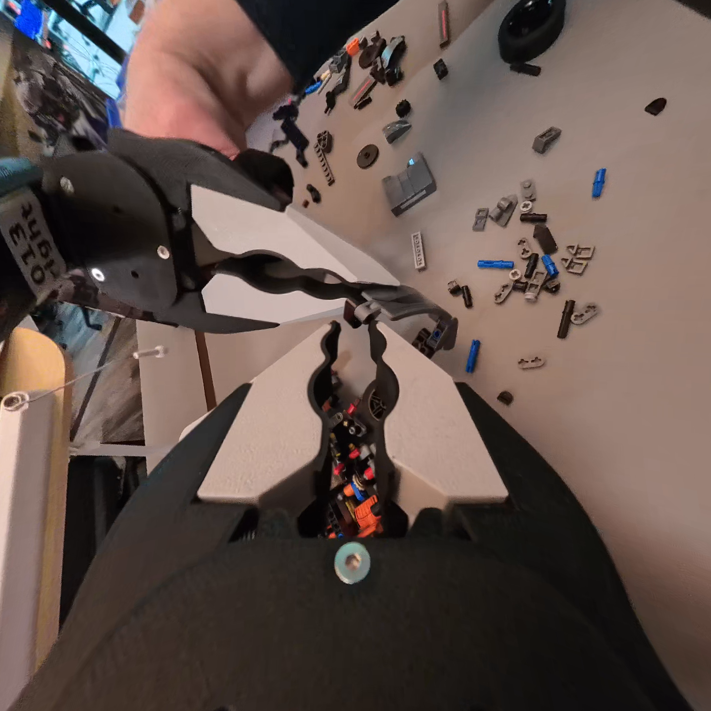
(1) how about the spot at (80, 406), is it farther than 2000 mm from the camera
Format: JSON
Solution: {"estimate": true}
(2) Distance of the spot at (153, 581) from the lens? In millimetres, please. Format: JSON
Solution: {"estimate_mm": 50}
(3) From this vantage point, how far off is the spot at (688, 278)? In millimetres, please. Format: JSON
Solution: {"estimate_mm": 163}
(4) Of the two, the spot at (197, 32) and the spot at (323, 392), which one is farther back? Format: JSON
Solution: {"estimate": "spot at (197, 32)"}
